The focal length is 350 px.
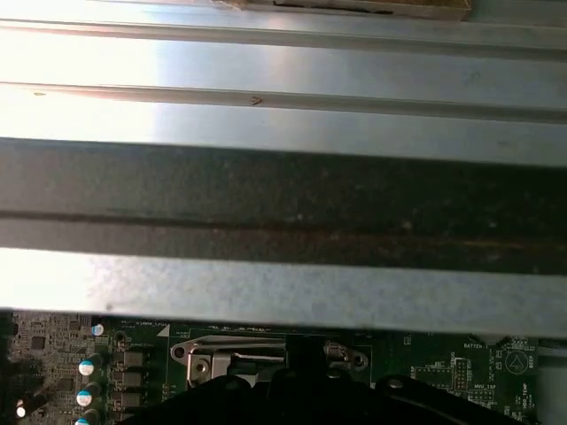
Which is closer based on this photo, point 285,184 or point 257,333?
point 285,184

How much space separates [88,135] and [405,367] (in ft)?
0.746

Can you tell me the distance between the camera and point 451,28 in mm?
218

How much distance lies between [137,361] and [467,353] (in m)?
0.172

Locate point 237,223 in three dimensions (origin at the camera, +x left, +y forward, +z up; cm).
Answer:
(0.5, 3.7, -0.1)

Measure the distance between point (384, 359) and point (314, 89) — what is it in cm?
16.0

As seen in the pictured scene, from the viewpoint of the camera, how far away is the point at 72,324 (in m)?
0.183

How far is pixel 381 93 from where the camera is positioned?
0.216m

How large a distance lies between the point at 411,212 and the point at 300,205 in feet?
0.038

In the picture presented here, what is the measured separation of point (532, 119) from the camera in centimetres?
21.6

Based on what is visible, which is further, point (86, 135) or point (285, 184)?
point (86, 135)

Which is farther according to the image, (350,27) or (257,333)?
(350,27)

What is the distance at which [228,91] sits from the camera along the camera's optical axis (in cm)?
21.6

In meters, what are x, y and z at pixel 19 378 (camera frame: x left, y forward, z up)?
(0.137, 0.181, -0.084)

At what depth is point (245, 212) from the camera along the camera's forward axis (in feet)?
0.121

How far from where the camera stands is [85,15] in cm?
21.7

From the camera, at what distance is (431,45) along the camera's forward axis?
0.713 feet

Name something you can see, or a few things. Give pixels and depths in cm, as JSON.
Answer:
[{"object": "motherboard", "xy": [442, 372], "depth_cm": 18.4}, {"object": "grey case wall", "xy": [284, 186], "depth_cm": 3.7}]
